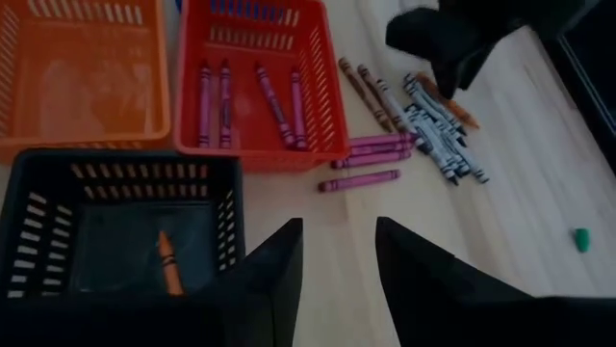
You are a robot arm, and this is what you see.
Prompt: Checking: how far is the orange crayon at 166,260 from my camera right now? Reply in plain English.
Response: Its depth is about 20.0 cm.

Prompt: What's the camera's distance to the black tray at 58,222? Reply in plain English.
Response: 17.8 cm from the camera.

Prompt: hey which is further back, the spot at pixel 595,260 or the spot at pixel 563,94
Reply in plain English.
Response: The spot at pixel 563,94 sits farther back.

